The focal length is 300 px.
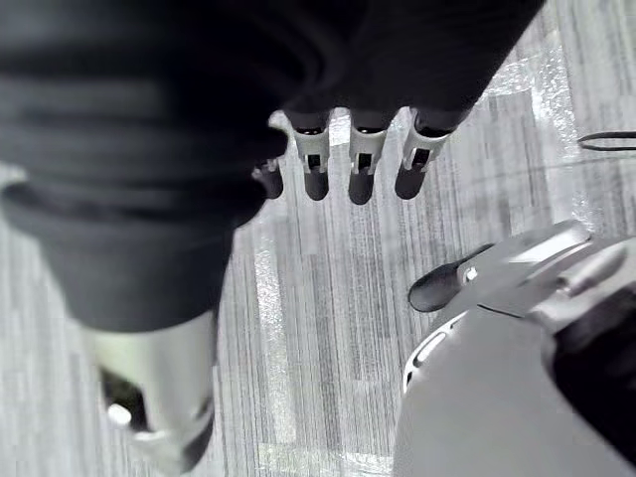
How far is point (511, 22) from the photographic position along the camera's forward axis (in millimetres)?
66

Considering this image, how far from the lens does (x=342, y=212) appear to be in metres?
0.610

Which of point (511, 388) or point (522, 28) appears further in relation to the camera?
point (511, 388)

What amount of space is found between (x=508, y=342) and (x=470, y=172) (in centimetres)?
50.1

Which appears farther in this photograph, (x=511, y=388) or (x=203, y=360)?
(x=511, y=388)

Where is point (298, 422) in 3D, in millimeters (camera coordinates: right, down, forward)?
(-25, 370, 640)

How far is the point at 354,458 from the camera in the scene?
1.985 feet

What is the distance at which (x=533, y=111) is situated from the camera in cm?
53.0

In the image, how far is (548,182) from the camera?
1.714ft

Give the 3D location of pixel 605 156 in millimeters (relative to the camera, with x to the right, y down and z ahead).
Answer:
(503, -159, 501)

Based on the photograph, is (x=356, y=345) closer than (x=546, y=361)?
No

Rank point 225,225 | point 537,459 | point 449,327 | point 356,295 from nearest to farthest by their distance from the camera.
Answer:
point 225,225
point 537,459
point 449,327
point 356,295

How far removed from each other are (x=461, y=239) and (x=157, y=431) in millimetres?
579

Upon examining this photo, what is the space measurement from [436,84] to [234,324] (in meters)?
0.676

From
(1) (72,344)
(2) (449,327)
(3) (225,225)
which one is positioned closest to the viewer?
(3) (225,225)

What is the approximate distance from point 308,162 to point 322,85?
89mm

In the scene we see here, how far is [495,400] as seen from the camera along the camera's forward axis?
0.116m

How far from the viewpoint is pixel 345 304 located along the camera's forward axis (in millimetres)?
610

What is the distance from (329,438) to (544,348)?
61.3 centimetres

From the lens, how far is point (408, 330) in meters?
0.572

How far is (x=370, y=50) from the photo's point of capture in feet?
0.221

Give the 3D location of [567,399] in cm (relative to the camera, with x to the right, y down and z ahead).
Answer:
(9.7, 5.7, 11.1)

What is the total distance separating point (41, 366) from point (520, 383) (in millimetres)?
1203
